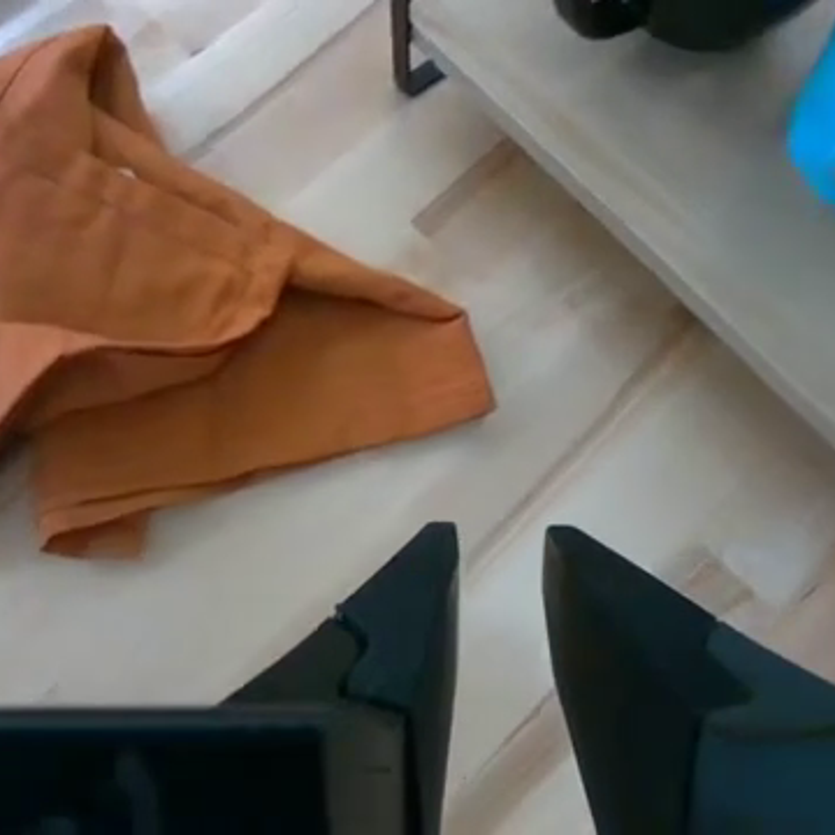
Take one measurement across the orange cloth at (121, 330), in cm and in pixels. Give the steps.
True size: about 20.0 cm
Edges: (9, 53), (190, 500)
Size in pixels = sqrt((190 - 9)^2 + (500 - 53)^2) = 482 px
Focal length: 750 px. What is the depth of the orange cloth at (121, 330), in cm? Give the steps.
Distance from the camera = focal length * true size / size in pixels = 750 * 20.0 / 482 = 31.1 cm
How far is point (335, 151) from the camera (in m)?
0.342
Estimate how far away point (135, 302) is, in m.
0.301
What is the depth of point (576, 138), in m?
0.298
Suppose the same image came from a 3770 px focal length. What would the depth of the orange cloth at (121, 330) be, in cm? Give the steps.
Distance from the camera = focal length * true size / size in pixels = 3770 * 20.0 / 482 = 156.4 cm
